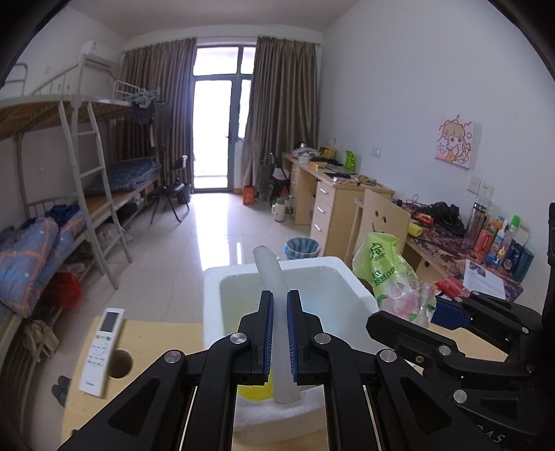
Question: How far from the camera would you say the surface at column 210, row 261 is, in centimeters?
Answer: 175.0 cm.

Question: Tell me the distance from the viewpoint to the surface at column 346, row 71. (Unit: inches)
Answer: 75.7 in.

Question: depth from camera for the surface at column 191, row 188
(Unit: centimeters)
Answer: 320.2 cm.

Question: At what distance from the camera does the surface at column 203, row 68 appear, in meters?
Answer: 2.398 m.

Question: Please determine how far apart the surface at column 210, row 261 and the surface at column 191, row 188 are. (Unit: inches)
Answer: 77.2 in.

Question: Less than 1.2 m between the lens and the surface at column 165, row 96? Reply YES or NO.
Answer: NO.

